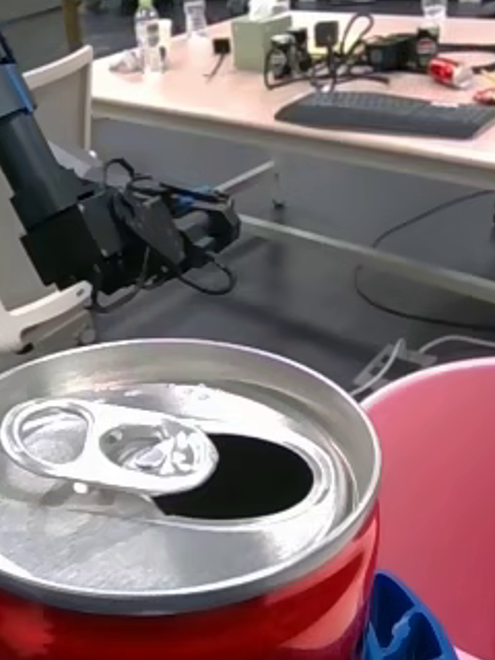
How far away from the viewer does the surface at 265,130 sit? 1.73 metres
What's the depth of the surface at 199,312 in this frame? 2.60 metres
camera to the surface at 126,114 distance pls 2.02 metres
So how far away from us is the surface at 394,413 in this picture? 0.34 metres
